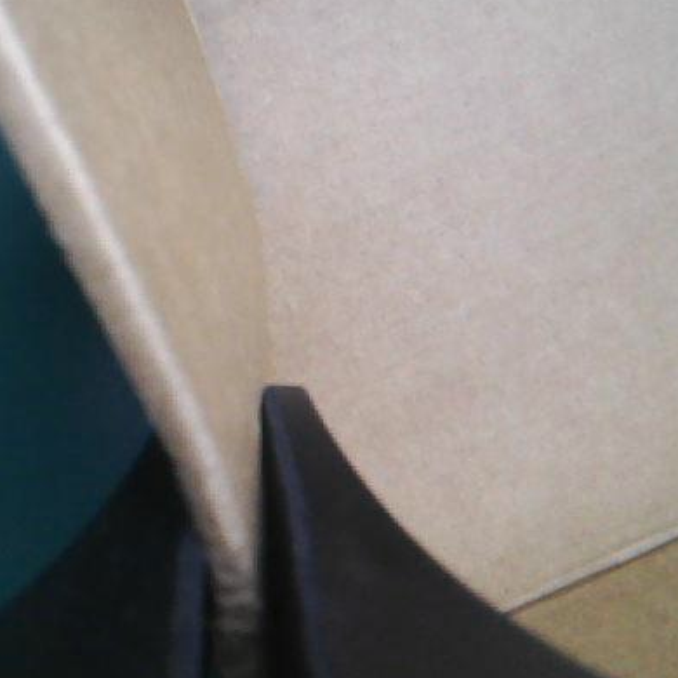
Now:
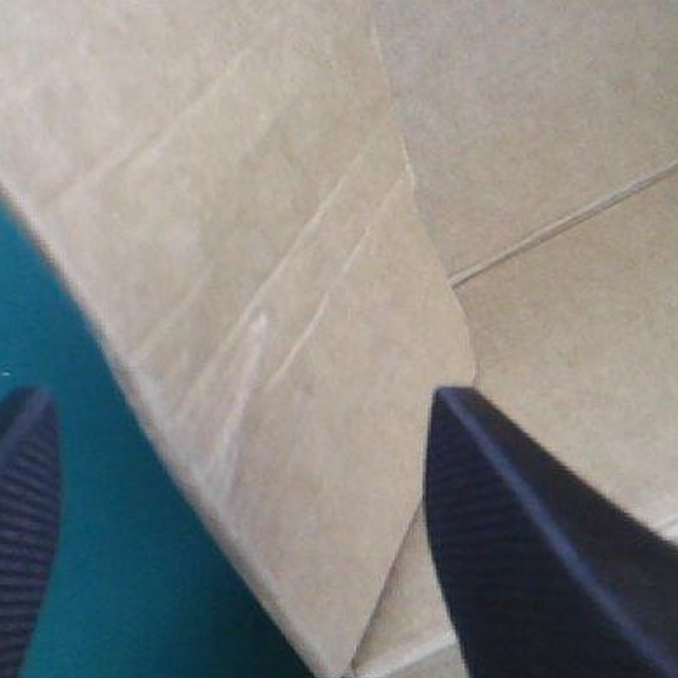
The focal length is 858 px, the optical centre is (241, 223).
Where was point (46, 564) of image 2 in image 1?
on the gripper
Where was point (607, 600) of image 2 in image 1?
on the gripper
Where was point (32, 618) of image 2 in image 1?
on the gripper
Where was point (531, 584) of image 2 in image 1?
on the gripper
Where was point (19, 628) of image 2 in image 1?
on the gripper
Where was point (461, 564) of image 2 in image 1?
on the gripper
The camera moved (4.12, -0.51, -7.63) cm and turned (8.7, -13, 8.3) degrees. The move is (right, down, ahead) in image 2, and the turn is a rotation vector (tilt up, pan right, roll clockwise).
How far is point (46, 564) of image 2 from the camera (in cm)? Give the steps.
Same point in image 1: it moves with the camera, so can't triangulate
Estimated depth ≈ 11.2 cm
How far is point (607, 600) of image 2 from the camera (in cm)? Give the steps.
Same point in image 1: it moves with the camera, so can't triangulate
Estimated depth ≈ 6.9 cm
